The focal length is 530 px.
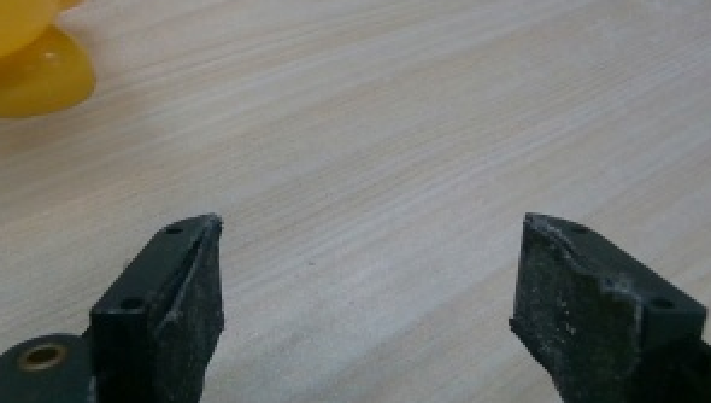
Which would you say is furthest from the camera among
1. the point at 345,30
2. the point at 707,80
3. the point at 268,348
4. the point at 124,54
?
the point at 707,80

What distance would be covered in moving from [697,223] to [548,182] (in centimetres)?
5.0

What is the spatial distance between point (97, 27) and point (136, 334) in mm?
157

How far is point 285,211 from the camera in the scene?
149mm

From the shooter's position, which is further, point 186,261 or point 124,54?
point 124,54

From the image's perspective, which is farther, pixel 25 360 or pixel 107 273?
pixel 107 273

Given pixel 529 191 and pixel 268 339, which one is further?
pixel 529 191

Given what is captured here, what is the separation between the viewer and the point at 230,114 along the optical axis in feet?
0.551

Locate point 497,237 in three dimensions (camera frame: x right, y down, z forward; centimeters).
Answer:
(4.2, 1.1, 15.7)

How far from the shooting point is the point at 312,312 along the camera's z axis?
131 millimetres

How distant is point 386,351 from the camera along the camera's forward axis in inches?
5.06

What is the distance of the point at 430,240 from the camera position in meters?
0.152

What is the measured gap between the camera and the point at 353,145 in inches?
6.66

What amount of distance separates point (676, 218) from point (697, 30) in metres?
0.129

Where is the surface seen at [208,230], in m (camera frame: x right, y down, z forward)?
(-0.026, 0.005, 0.090)

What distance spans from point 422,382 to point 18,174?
0.400ft

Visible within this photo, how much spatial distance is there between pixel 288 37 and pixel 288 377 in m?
0.129

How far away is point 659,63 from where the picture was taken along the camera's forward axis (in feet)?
0.754

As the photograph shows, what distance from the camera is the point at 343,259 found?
14.2 cm

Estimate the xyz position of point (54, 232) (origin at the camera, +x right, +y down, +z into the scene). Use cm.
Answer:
(-7.9, 0.8, 13.2)

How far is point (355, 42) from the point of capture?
0.202m

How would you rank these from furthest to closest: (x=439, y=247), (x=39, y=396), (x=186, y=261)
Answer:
(x=439, y=247)
(x=186, y=261)
(x=39, y=396)

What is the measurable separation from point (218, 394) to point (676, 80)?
8.58 inches
